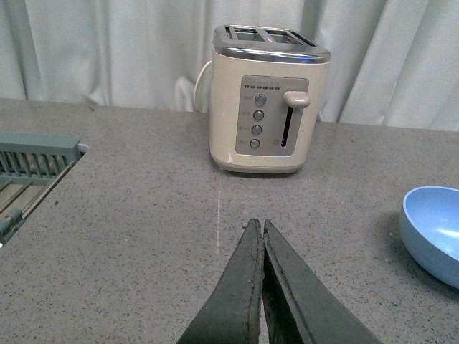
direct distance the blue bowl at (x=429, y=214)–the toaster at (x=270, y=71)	27.5cm
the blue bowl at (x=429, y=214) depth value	36.6cm
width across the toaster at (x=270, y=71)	15.1cm
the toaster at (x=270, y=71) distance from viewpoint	35.6cm
